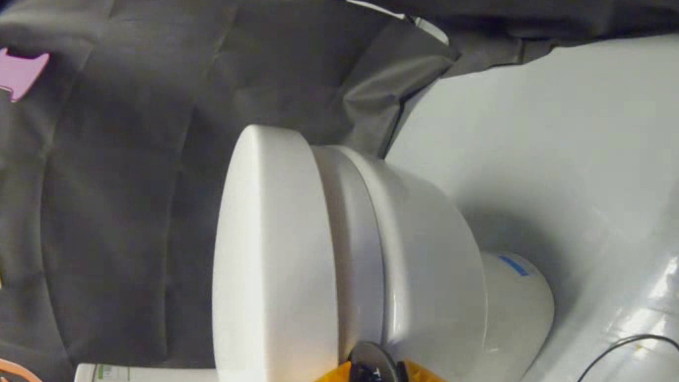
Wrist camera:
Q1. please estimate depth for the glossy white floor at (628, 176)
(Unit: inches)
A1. 8.1

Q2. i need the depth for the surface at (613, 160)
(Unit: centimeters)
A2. 22.2

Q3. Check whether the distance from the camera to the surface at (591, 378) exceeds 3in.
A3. Yes

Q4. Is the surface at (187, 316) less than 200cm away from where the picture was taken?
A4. Yes

